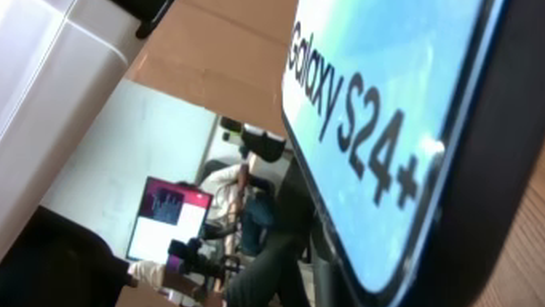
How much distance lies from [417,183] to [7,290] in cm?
31.5

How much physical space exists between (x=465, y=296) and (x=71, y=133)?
0.244 metres

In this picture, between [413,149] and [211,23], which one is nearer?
[413,149]

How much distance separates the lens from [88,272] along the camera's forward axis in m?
0.328

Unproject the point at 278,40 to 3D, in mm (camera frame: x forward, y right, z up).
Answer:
(836, 15, 174)

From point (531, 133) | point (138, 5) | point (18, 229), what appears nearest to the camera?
point (531, 133)

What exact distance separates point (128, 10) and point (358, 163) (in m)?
0.195

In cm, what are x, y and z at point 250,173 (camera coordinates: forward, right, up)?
(363.2, -13.6, -14.3)

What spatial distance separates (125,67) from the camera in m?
0.242

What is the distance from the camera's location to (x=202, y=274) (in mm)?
2296

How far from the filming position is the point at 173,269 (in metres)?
2.266

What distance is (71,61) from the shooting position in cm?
23.6

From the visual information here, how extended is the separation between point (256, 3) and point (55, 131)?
61.8 cm

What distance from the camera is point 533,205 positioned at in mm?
484

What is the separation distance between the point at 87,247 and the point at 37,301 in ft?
0.148

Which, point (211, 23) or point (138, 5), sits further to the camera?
point (211, 23)

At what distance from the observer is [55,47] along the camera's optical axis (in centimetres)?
23.3

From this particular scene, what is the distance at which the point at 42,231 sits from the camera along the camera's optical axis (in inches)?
12.87

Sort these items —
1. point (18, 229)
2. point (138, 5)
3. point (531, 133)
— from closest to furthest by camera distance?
point (531, 133) < point (138, 5) < point (18, 229)

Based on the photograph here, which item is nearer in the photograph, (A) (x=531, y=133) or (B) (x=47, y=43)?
(A) (x=531, y=133)

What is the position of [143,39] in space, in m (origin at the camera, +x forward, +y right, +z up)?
(0.232, -0.052, 0.047)

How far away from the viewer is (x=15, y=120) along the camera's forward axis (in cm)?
25.0
